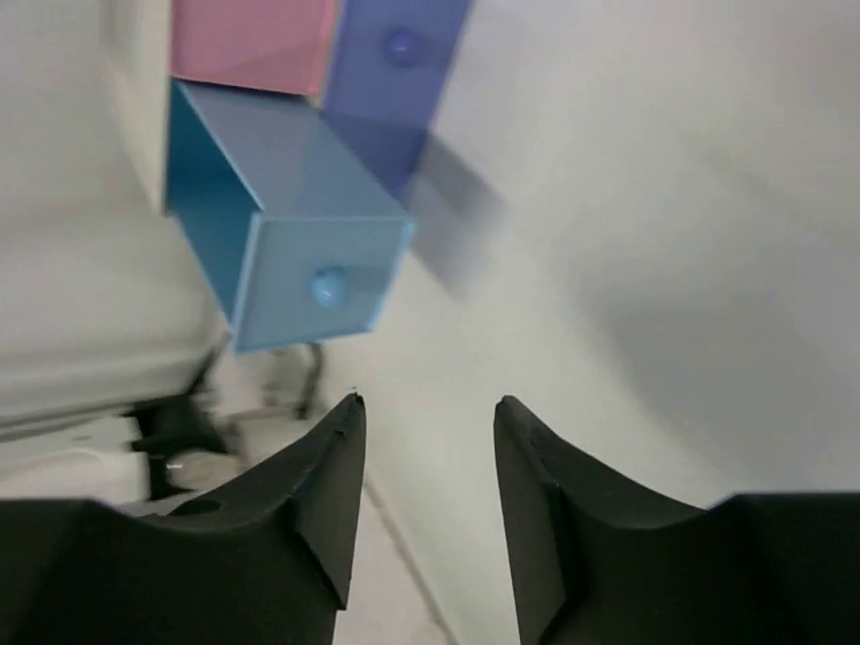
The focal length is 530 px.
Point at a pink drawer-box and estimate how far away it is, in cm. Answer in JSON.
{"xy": [270, 46], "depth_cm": 26.8}
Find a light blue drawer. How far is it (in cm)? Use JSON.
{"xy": [297, 235], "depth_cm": 21.3}
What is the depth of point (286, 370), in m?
0.563
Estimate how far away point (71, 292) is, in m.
0.705
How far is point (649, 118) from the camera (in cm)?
22.9
